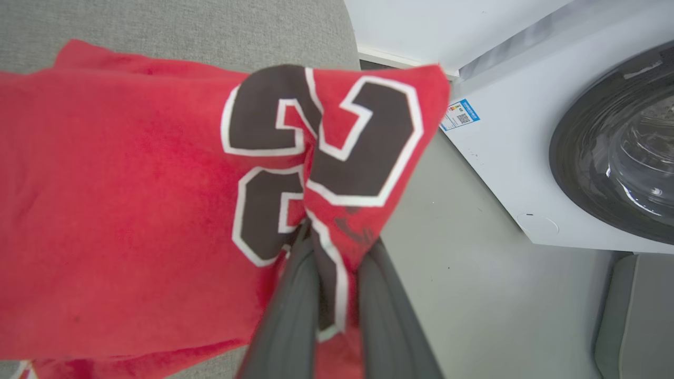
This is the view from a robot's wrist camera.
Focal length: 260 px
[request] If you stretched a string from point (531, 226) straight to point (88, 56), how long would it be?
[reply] 942 mm.
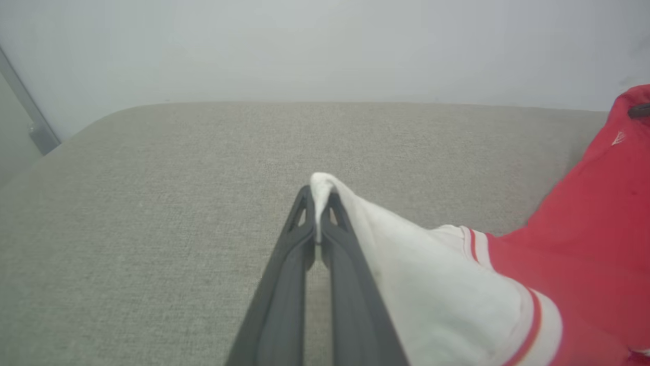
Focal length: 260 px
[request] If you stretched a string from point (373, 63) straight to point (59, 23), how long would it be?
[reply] 661 mm.
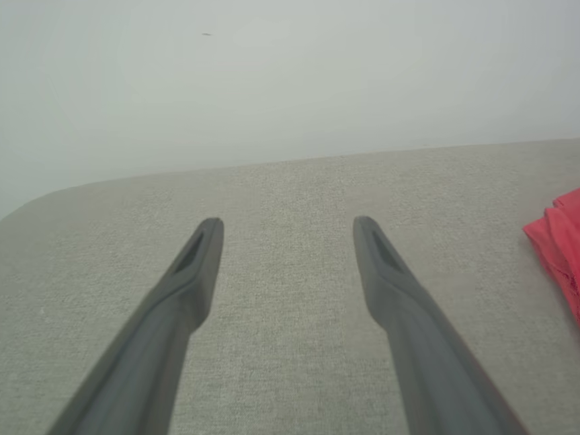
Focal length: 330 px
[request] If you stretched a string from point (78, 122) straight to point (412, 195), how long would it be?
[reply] 604 mm.
